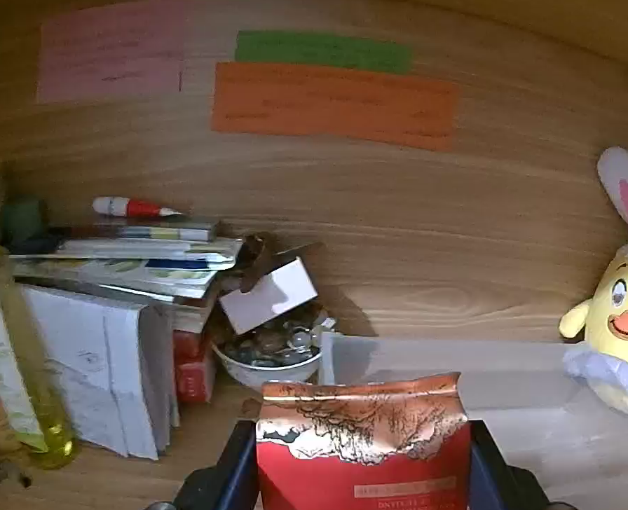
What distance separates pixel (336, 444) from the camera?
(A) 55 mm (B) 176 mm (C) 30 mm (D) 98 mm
(D) 98 mm
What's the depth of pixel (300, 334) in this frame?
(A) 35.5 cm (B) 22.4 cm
(A) 35.5 cm
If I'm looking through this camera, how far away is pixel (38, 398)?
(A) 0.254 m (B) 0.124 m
(A) 0.254 m
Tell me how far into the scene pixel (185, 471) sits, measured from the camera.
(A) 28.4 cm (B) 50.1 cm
(A) 28.4 cm
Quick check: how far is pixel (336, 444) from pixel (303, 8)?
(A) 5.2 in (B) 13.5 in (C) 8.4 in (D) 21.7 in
(B) 13.5 in
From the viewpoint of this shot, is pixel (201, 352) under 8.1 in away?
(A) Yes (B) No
(B) No
